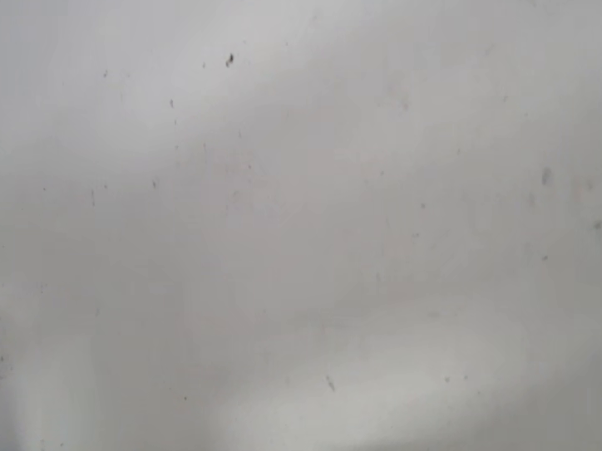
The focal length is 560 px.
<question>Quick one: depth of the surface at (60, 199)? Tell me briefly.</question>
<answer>The surface at (60, 199) is at a depth of 20.2cm.</answer>
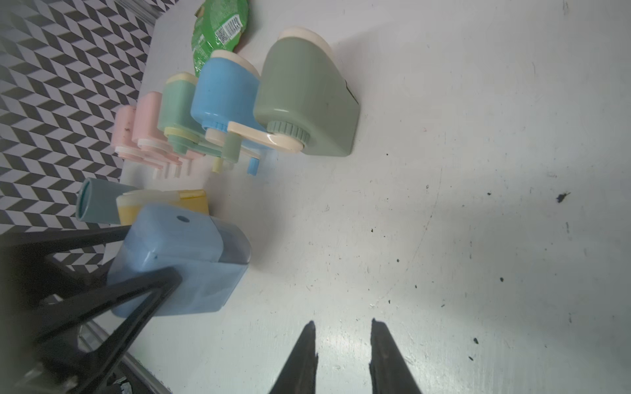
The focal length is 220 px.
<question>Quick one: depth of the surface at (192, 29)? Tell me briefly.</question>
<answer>The surface at (192, 29) is at a depth of 44.4cm.</answer>
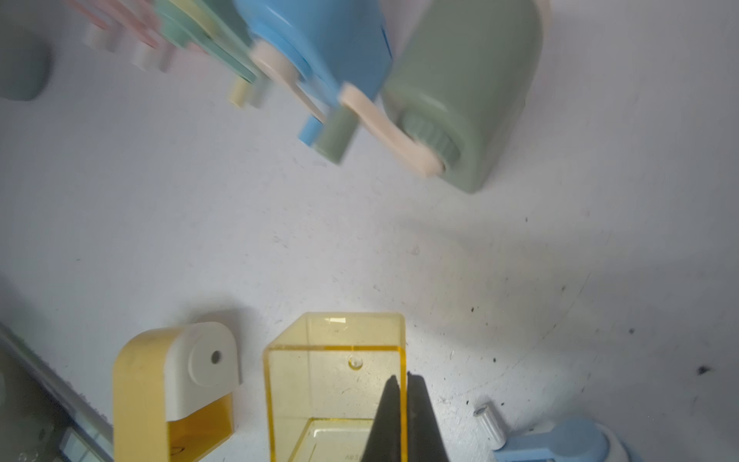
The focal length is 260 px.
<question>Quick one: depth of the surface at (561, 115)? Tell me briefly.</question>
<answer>The surface at (561, 115) is at a depth of 16.4cm.</answer>
